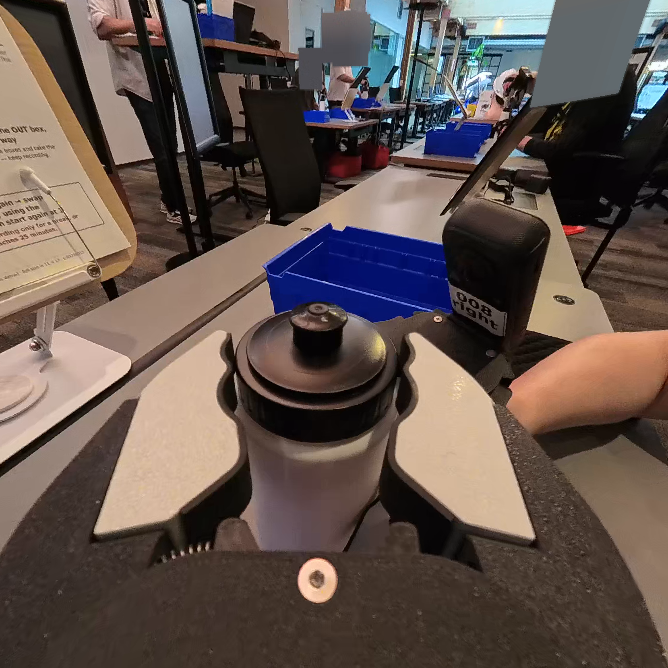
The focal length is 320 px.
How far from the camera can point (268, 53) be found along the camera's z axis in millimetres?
2235

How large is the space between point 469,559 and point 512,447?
3.0cm

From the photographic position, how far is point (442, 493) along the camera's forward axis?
0.066 m

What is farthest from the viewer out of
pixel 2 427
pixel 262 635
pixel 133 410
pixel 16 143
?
pixel 2 427

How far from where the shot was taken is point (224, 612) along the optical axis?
4.3 cm

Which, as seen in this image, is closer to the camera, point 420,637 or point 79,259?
point 420,637

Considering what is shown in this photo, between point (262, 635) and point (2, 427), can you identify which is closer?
point (262, 635)

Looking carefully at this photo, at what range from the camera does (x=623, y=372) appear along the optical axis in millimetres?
326

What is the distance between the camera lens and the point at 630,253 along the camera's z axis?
289.5cm

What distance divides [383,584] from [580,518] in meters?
0.043

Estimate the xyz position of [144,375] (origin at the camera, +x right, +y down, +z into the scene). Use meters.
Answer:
(-0.235, 0.053, 0.389)

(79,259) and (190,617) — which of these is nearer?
(190,617)

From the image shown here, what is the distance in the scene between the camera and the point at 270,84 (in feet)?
9.751

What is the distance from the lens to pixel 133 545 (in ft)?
0.174

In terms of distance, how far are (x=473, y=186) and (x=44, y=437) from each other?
2.858 feet

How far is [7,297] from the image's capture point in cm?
25.8

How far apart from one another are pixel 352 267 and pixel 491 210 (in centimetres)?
44.8

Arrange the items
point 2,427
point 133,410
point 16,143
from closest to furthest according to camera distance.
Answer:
point 133,410
point 16,143
point 2,427

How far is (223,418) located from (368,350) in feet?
0.192

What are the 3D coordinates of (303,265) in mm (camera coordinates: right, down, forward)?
(-51, -108, 526)

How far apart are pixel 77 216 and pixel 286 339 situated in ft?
1.048

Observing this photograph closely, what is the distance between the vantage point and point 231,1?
187.0 centimetres

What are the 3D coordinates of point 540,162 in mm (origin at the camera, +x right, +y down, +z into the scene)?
(1103, -910, 1855)
